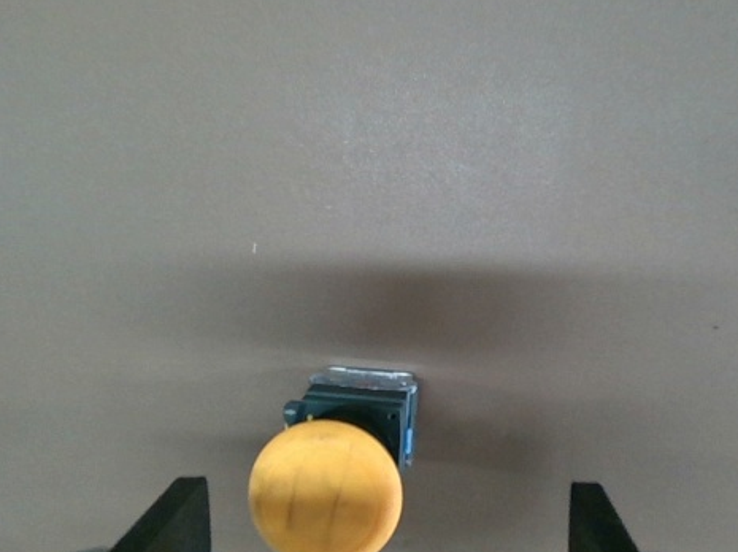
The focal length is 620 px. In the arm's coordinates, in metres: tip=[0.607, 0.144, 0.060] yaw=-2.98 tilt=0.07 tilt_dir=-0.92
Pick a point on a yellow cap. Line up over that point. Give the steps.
Yellow cap: at (324, 494)
Where the gripper would land: (395, 497)
Gap right in the picture: about -0.016 m
Gap up in the picture: about 0.006 m
Picture right, in the arm's axes = (cos(yaw), sin(yaw)) = (cos(-2.98), sin(-2.98)) = (-0.987, -0.161)
Picture up, in the arm's axes = (-sin(yaw), cos(yaw)) = (0.161, -0.987)
Move = gap right * picture right + gap up * picture up = -0.016 * (-0.987, -0.161) + 0.006 * (0.161, -0.987) = (0.017, -0.003) m
Target = tip + move = (0.607, 0.144) + (0.017, -0.003) = (0.624, 0.141) m
Length of the move = sqrt(0.017^2 + (-0.003)^2) = 0.017 m
Lined up before moving (within 0.02 m)? 0.017 < 0.02, so yes
